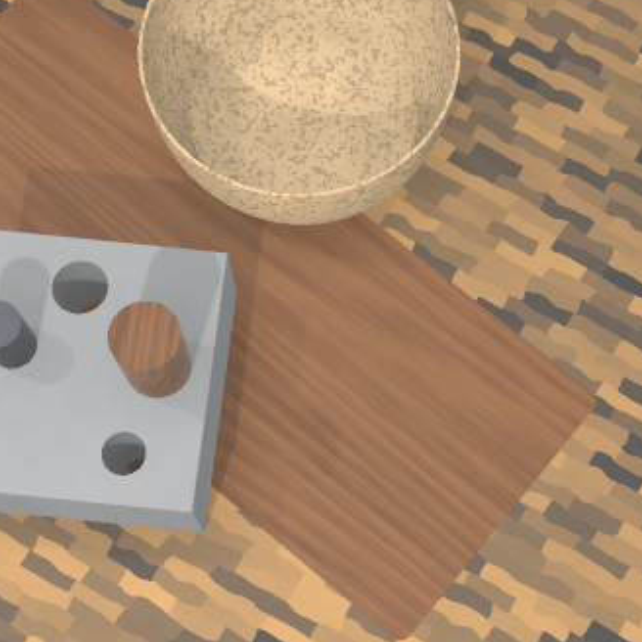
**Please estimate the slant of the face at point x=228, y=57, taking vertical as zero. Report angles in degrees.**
89 degrees

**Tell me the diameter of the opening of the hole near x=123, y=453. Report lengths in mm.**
26mm

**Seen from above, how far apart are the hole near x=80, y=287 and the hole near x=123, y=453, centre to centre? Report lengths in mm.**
106mm

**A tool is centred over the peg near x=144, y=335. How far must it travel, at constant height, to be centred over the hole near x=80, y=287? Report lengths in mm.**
68mm

